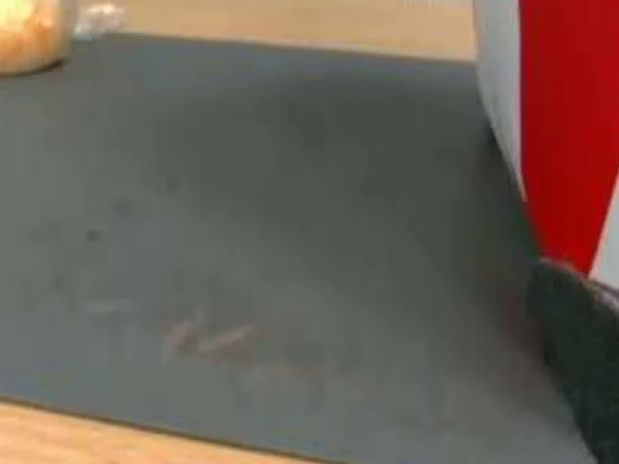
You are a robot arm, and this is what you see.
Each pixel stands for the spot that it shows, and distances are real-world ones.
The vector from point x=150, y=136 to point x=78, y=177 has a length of 6.0 centimetres.
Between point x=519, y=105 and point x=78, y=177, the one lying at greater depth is point x=78, y=177.
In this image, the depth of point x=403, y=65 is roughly 54.0 centimetres.
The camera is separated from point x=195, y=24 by 61.9 centimetres.
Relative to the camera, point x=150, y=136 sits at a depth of 39.6 centimetres.
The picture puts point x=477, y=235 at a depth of 33.2 centimetres.
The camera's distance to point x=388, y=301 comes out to 28.2 centimetres.
